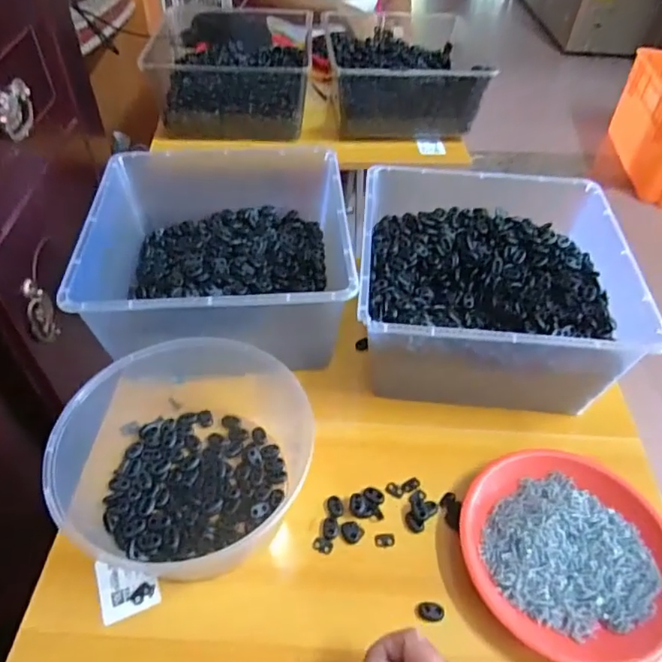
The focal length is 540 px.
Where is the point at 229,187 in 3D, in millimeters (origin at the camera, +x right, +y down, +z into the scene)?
(-146, -206, 769)

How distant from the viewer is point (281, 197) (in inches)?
30.54

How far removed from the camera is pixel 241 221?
0.76 m

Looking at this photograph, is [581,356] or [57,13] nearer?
[581,356]

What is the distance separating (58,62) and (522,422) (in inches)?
27.90

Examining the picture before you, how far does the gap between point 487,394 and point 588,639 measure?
23.4 centimetres

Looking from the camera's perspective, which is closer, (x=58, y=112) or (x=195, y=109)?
(x=58, y=112)

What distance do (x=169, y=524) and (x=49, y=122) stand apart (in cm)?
50.2

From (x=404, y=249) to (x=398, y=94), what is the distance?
504 millimetres

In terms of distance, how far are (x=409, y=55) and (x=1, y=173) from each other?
90.9 centimetres

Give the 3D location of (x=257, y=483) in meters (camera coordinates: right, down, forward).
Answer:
(-0.074, 0.154, 0.541)

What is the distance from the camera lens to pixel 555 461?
0.55 m

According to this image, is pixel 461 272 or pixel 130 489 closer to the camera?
pixel 130 489

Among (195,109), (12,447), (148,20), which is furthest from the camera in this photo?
(148,20)

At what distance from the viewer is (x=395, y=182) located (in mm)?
1026

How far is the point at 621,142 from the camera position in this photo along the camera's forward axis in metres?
2.08

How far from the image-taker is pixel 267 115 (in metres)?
1.00

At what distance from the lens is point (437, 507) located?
535 mm

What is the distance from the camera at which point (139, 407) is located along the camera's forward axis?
614 millimetres

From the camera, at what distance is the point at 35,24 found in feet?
1.97

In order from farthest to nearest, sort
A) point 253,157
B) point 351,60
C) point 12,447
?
point 351,60
point 253,157
point 12,447

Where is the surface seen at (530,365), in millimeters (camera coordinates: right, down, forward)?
(202, 35, 545)

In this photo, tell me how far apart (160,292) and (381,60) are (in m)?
0.78
